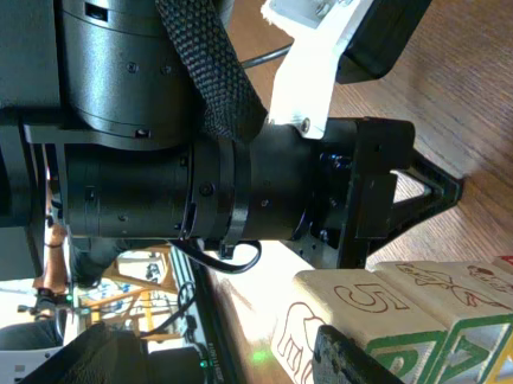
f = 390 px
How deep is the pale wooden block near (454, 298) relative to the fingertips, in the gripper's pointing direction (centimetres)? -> Approximately 1.7 cm.
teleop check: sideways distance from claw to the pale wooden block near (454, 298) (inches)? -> Around 2.8 in to the right.
